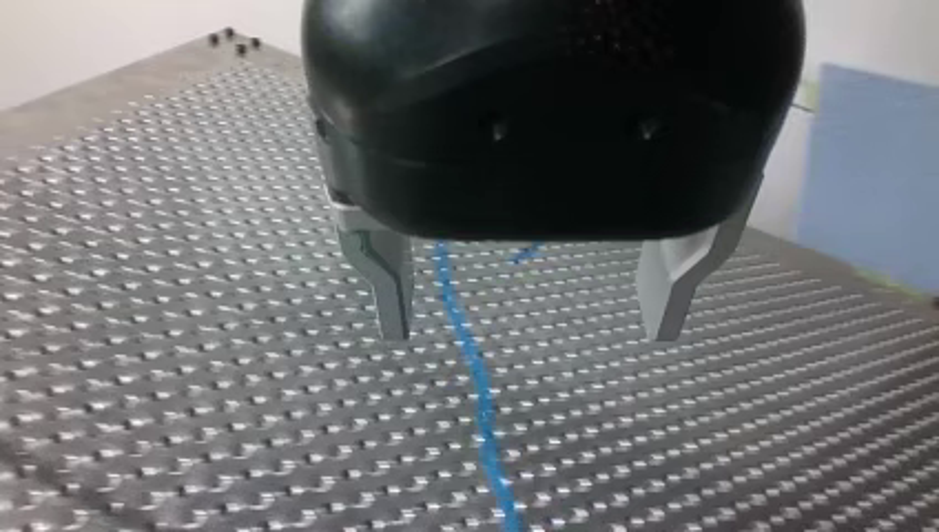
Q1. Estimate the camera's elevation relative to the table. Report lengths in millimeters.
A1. Around 272 mm

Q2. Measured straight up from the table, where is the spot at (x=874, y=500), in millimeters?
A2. Around 0 mm

